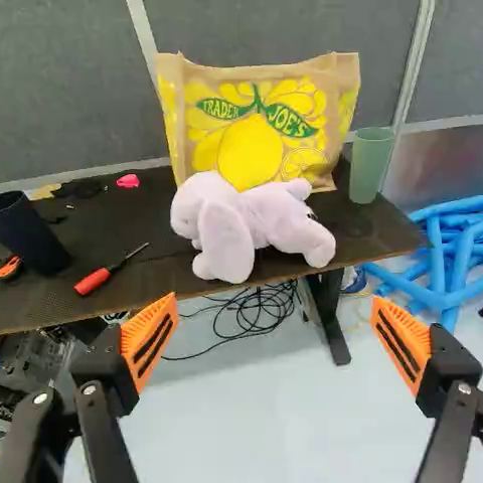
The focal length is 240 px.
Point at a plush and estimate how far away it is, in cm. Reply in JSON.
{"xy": [226, 221], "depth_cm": 38.9}
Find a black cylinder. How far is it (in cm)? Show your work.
Position in the image: (9, 216)
Opposite edges: (9, 248), (40, 217)
Apparent size = sqrt((40 - 9)**2 + (248 - 217)**2) = 44 px
Real size ~ 8.1 cm
Depth = focal length * real size / apparent size = 240 * 8.1 / 44 = 44.2 cm
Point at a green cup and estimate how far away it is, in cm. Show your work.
Position in the image: (373, 141)
Opposite edges: (352, 161), (386, 168)
Apparent size = sqrt((386 - 352)**2 + (168 - 161)**2) = 35 px
Real size ~ 8.3 cm
Depth = focal length * real size / apparent size = 240 * 8.3 / 35 = 56.9 cm
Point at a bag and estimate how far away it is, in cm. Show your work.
Position in the image: (260, 125)
Opposite edges: (165, 122), (350, 122)
Apparent size = 350 - 165 = 185 px
Real size ~ 45.8 cm
Depth = focal length * real size / apparent size = 240 * 45.8 / 185 = 59.4 cm
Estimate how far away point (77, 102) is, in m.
0.742
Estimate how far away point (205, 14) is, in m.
0.664
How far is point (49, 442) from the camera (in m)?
0.095
